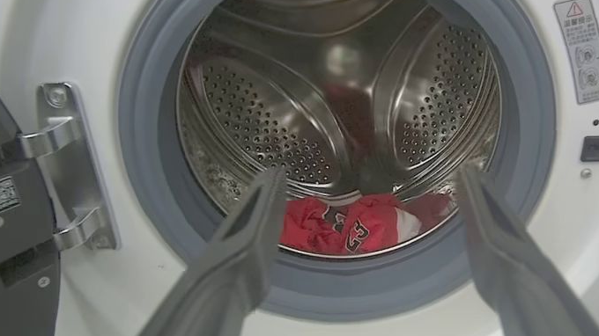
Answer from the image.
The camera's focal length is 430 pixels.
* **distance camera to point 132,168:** 0.373 meters
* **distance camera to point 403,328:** 0.423 meters
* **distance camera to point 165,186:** 0.380 meters
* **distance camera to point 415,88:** 0.713 meters
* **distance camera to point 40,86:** 0.349 meters
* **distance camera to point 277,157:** 0.796 meters
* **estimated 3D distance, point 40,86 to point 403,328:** 0.369 meters
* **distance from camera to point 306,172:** 0.803 meters
